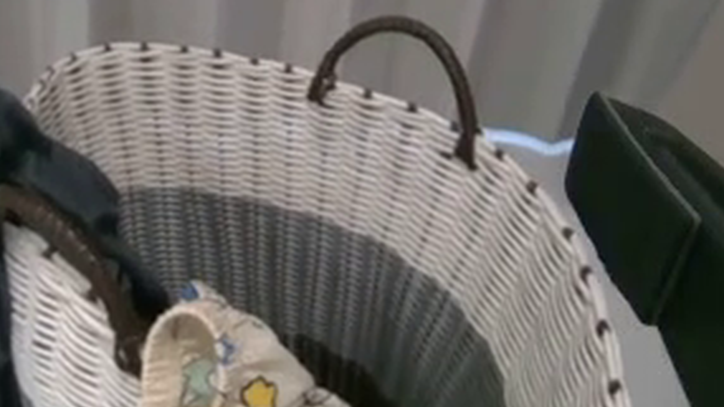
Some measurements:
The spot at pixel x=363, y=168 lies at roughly 68.6 cm from the camera.
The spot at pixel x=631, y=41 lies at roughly 148.1 cm from the camera.
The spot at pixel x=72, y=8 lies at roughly 115.0 cm from the camera.
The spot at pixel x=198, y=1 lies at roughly 120.5 cm from the camera.
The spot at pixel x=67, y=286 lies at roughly 43.6 cm from the camera.
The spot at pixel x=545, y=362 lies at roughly 55.4 cm from the camera.
